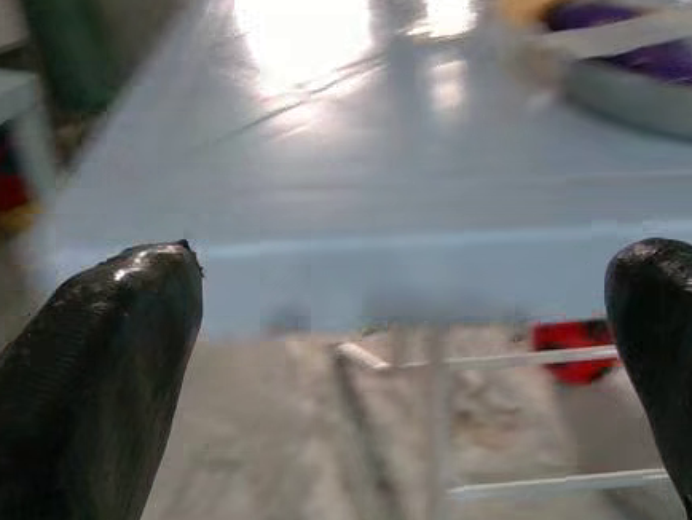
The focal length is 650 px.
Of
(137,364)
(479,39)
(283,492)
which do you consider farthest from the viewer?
(283,492)

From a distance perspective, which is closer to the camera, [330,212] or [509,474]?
[330,212]

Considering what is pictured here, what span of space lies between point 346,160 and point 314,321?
0.076 metres

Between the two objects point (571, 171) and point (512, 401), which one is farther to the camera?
point (512, 401)

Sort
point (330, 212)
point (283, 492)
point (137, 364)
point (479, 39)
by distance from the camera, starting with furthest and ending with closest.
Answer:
point (283, 492)
point (479, 39)
point (330, 212)
point (137, 364)

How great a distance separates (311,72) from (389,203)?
14.9 centimetres

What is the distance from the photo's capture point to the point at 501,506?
0.949m

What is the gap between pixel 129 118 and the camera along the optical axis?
1.044 ft

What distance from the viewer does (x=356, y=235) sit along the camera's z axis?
229mm

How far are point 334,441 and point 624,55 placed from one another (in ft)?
2.819

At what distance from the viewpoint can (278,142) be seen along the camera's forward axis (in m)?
0.292

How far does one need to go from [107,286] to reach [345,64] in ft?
1.045

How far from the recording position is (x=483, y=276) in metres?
0.231

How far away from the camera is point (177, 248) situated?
10.0 centimetres

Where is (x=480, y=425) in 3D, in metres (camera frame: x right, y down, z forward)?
(0.217, 0.266, 1.055)

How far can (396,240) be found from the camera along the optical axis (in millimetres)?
226

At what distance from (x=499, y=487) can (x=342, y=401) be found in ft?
1.043

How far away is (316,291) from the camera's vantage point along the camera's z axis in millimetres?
231

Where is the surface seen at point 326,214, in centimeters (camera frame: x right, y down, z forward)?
(-0.7, -1.7, 24.1)

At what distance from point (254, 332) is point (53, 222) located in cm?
8.4

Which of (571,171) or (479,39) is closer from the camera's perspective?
(571,171)

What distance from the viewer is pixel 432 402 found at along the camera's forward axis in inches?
32.49

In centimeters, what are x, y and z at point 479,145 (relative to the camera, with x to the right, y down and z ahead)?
(5.8, -5.0, 28.4)
